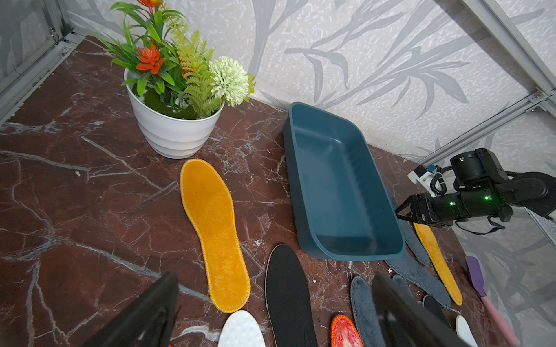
To line the gripper up with the flower pot located at x=174, y=136, it needs to move 14.6 centimeters left.
To line the gripper up with the mottled red-orange insole located at x=344, y=336, it needs to move 11.3 centimeters right.
To line the gripper up with the black insole located at x=286, y=288, it needs to move 1.6 centimeters right.
